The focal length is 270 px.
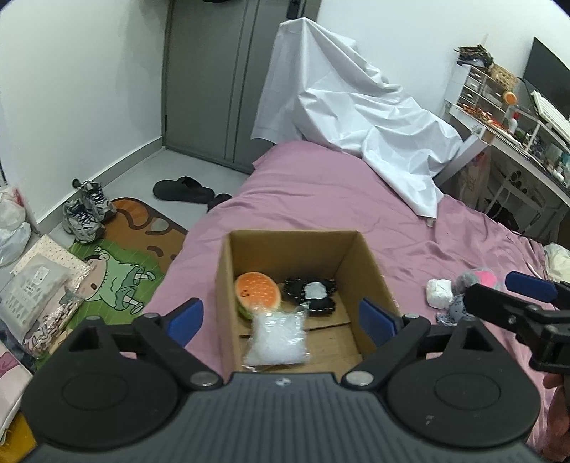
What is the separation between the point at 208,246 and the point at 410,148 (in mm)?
658

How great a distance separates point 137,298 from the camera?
2.457 ft

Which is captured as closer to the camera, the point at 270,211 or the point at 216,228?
the point at 216,228

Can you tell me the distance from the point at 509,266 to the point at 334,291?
50.4 centimetres

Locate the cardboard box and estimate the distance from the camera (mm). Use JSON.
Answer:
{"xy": [371, 271], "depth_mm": 273}

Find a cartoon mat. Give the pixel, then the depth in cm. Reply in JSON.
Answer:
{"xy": [118, 271], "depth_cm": 79.6}

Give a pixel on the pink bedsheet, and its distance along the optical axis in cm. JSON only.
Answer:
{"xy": [321, 199], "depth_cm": 49.3}

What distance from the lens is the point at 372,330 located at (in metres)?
0.12

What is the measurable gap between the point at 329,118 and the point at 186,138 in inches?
40.30

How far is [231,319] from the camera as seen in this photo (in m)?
0.20

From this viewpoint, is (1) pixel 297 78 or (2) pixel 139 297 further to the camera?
(2) pixel 139 297

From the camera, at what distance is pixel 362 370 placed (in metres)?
0.06

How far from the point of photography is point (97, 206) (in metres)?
0.88

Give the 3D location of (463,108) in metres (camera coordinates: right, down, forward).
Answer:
(0.644, -0.461, 0.694)

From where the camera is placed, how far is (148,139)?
1317 millimetres

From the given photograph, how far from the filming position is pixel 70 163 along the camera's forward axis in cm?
86.1

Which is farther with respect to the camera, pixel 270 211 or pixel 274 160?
pixel 274 160

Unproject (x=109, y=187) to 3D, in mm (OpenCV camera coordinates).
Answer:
(-859, -250, 1100)

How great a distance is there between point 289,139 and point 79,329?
0.78 meters

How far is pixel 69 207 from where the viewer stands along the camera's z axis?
31.07 inches
